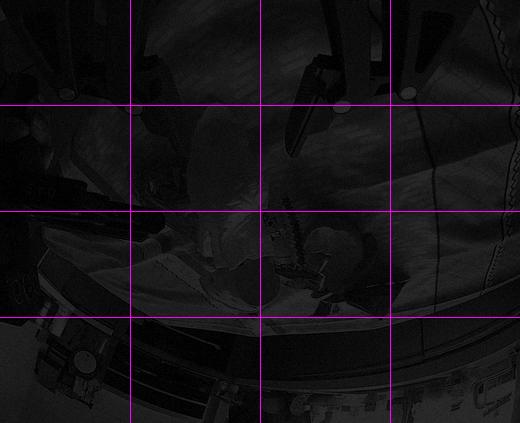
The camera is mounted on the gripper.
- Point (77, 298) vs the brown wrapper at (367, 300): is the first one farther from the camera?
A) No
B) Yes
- B
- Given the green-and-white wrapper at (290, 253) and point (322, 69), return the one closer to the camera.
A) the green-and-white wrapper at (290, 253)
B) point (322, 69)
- B
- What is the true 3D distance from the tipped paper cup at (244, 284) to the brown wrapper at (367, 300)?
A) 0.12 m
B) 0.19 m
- A
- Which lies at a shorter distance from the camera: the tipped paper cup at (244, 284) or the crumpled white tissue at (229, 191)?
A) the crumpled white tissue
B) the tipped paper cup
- A
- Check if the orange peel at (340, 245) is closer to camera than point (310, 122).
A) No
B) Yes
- A
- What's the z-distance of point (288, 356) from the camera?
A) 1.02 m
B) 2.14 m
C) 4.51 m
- A
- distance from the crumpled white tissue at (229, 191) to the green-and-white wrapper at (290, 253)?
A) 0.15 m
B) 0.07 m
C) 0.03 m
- B
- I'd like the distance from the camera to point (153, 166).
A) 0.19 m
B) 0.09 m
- A
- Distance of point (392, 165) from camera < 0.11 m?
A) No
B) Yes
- A
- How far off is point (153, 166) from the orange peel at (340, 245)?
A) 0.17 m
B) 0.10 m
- A
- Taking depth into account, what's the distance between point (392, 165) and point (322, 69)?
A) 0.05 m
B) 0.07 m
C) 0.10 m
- C
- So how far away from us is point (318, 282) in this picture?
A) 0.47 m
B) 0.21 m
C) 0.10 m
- B
